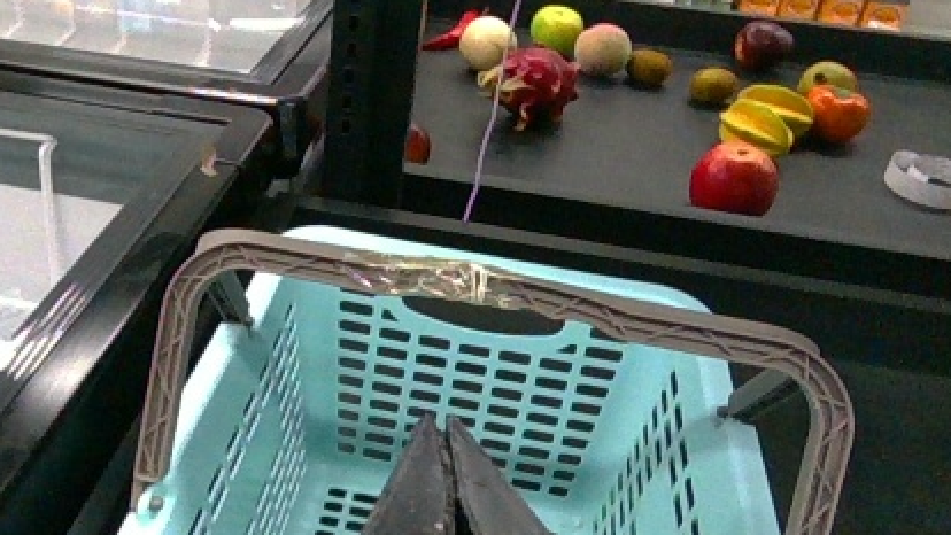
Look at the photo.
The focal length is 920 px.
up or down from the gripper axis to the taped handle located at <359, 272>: down
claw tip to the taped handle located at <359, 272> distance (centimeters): 29
